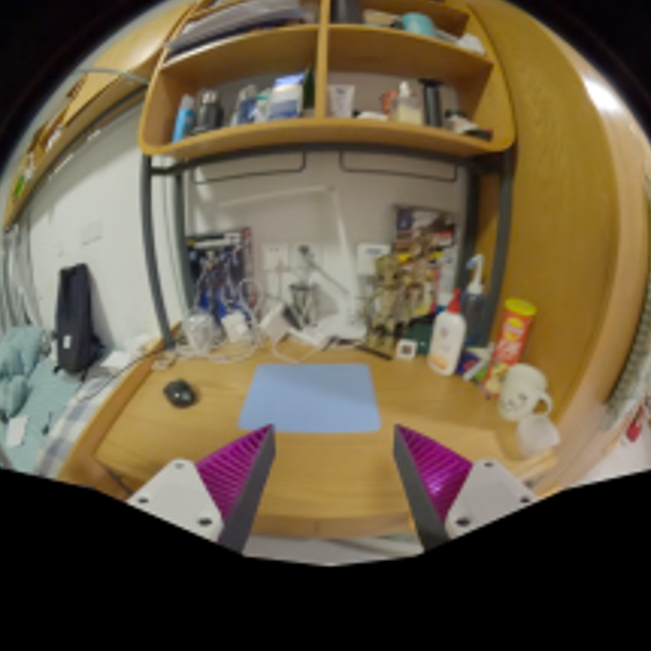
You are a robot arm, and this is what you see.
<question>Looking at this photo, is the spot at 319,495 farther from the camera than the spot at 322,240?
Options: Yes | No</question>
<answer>No</answer>
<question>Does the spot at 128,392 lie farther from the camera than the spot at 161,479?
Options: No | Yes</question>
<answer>Yes</answer>
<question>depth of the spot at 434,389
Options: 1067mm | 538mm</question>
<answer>538mm</answer>
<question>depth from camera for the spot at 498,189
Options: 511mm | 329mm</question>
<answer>511mm</answer>
